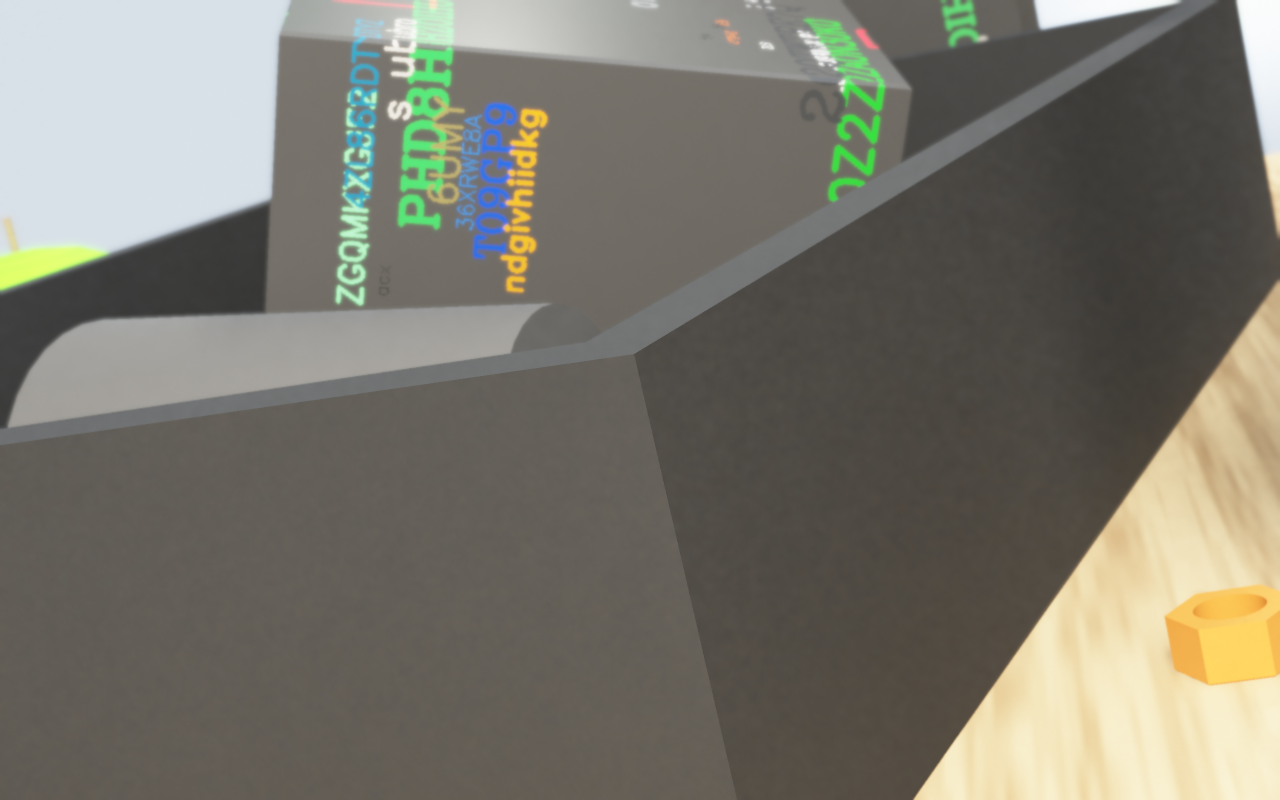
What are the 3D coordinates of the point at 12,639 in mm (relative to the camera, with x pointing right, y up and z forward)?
(-81, -31, 286)

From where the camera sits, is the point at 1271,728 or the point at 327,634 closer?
the point at 327,634

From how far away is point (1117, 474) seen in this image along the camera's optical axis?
1.344ft

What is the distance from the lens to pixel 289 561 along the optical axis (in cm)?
26.5

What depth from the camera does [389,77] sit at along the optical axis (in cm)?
42.2

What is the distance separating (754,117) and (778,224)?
0.073 feet

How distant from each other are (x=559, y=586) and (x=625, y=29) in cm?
22.3

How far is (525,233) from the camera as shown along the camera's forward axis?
0.435 metres

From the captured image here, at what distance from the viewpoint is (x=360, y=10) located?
442 millimetres

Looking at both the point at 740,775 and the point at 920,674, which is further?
the point at 920,674

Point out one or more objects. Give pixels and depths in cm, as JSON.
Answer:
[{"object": "nut", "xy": [1227, 635], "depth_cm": 31.0}]

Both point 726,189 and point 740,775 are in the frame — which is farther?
point 726,189

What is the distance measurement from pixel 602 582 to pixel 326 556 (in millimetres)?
36

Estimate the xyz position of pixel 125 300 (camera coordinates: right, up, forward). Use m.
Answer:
(-0.127, 0.025, 0.549)

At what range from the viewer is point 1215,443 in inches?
17.17

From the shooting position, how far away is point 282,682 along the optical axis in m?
0.270

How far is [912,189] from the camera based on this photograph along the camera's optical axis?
0.326m

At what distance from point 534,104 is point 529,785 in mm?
195
